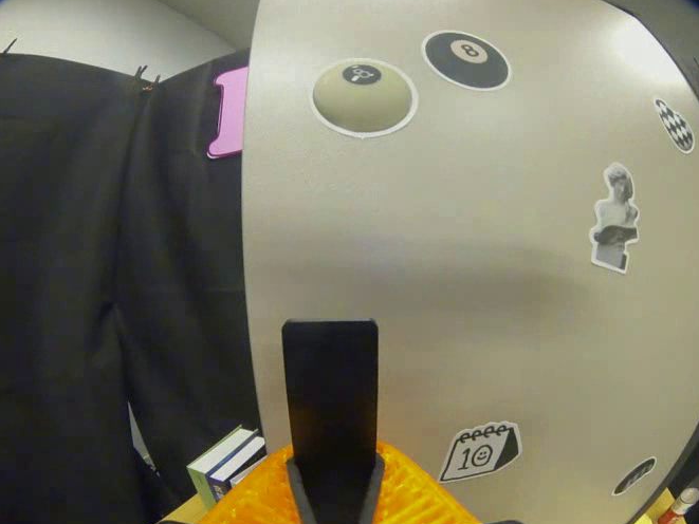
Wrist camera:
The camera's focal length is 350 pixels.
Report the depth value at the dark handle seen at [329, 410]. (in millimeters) Around 110 mm
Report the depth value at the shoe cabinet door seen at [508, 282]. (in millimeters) Around 160 mm
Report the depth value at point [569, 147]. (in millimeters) Around 160 mm
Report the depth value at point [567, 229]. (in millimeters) Around 160 mm
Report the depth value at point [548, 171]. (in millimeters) Around 161 mm
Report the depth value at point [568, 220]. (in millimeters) Around 160 mm
